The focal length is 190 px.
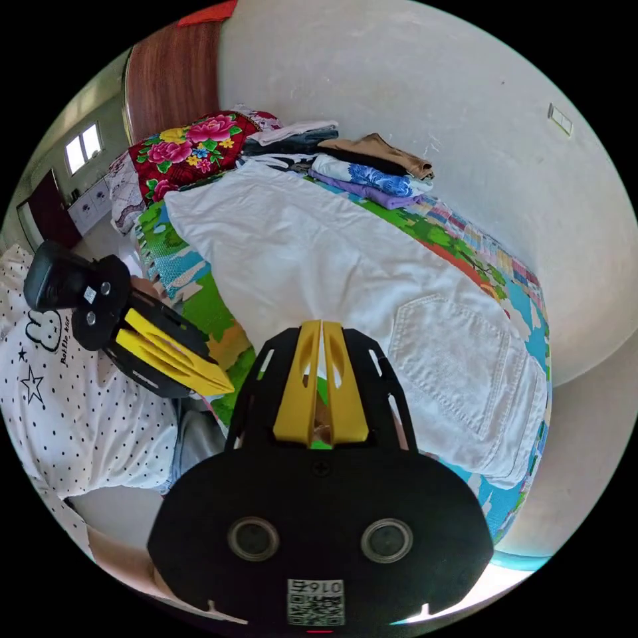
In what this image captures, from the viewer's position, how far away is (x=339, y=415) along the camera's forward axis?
6.6 centimetres

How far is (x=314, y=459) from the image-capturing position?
4.8 centimetres

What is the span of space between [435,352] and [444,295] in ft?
0.511

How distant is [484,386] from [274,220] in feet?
2.133

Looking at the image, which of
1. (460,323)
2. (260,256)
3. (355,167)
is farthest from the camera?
(355,167)

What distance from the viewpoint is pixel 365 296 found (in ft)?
1.150

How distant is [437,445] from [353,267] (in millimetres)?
370

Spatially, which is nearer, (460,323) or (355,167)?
(460,323)

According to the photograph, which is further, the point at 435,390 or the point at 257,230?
the point at 257,230

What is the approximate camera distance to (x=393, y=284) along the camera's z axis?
0.375 metres

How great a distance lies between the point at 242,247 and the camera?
412mm

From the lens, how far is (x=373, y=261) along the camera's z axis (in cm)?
40.8

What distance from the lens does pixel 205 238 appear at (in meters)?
0.420

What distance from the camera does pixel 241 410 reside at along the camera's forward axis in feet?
0.217

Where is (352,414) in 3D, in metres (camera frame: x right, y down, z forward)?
(0.011, 0.033, 0.066)

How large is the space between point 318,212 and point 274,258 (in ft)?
0.806

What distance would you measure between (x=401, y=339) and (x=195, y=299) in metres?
0.428

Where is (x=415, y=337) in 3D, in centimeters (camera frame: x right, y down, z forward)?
(16.7, 1.9, 31.6)

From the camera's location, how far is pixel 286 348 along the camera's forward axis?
95 millimetres

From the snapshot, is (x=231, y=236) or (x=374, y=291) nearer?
(x=374, y=291)

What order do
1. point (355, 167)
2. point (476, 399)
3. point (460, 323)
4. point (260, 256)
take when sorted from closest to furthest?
1. point (476, 399)
2. point (460, 323)
3. point (260, 256)
4. point (355, 167)

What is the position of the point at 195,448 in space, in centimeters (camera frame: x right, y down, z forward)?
(-32.8, 31.3, 35.8)

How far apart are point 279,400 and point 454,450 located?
32.3 centimetres
